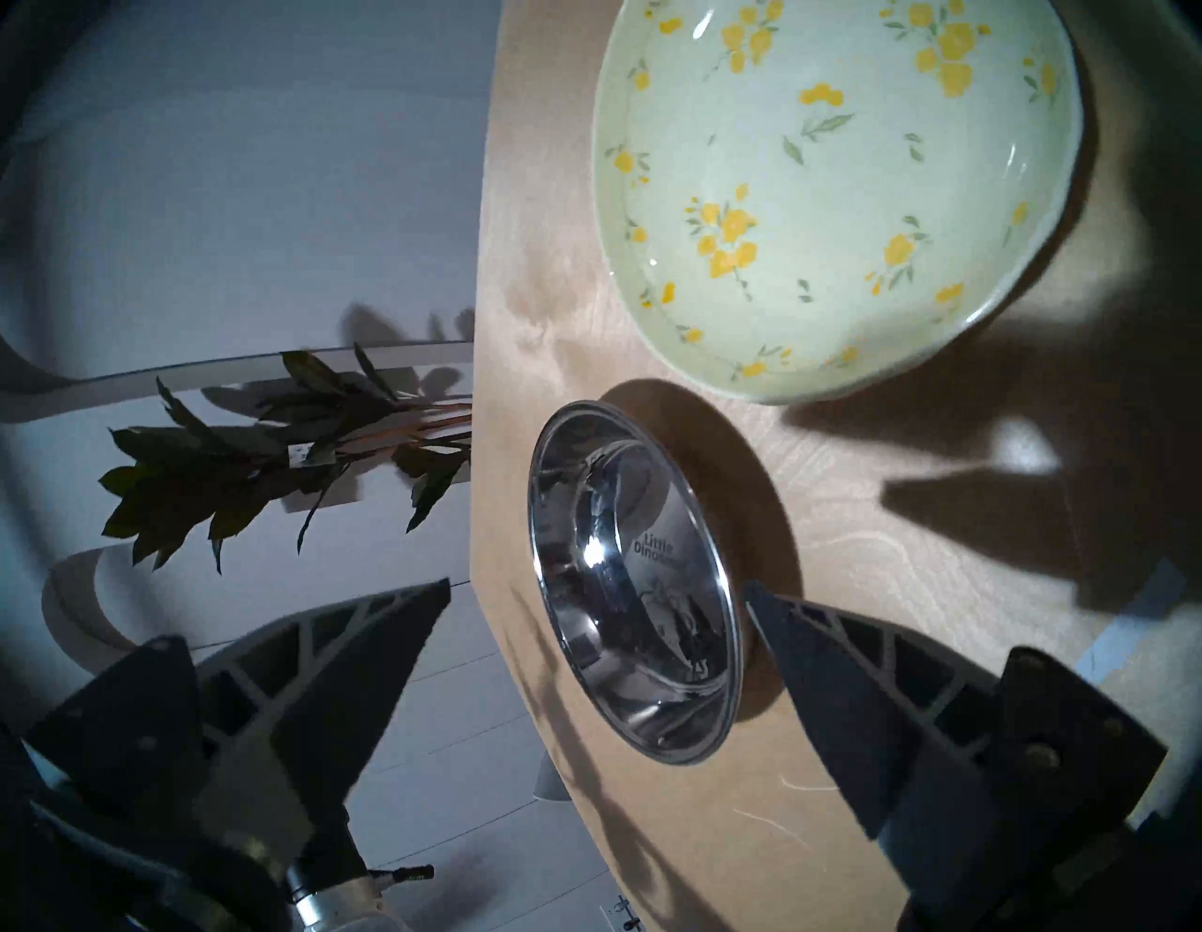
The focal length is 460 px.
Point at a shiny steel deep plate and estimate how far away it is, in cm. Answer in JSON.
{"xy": [627, 561], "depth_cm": 29.7}
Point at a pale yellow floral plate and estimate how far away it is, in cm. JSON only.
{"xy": [828, 182], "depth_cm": 13.5}
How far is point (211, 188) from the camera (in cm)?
100.3
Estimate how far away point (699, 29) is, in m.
0.149
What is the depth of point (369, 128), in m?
1.131
